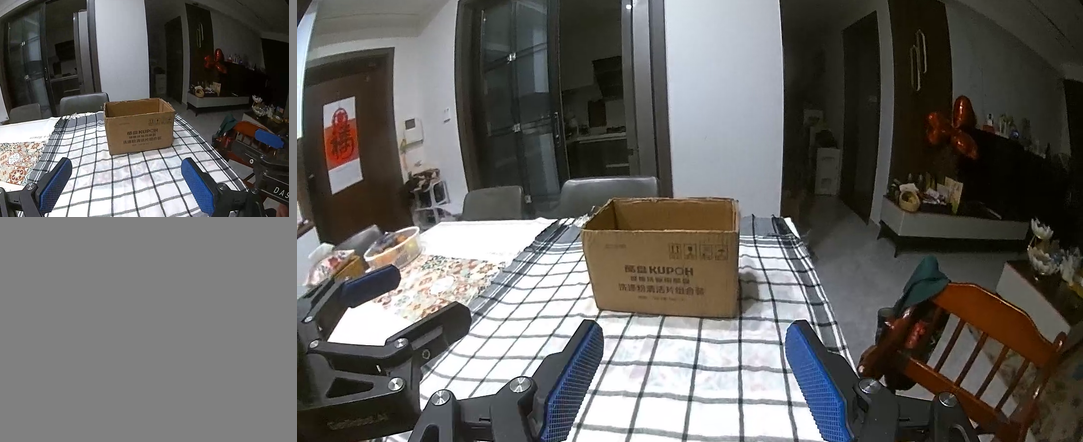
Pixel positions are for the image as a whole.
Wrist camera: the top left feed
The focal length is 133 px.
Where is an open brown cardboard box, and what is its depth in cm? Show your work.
Position in the image: (140, 126)
Edge pixels: (105, 129), (173, 121)
Size in pixels = √((173 − 105)² + (129 − 121)²) = 68 px
Physical size ≈ 22.9 cm
Depth = focal length × physical size / size in pixels = 133 × 22.9 / 68 = 44.8 cm
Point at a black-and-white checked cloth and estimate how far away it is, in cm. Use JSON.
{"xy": [123, 181], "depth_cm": 35.9}
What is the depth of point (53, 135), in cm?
61.1
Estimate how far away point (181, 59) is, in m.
2.544
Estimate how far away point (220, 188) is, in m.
0.062
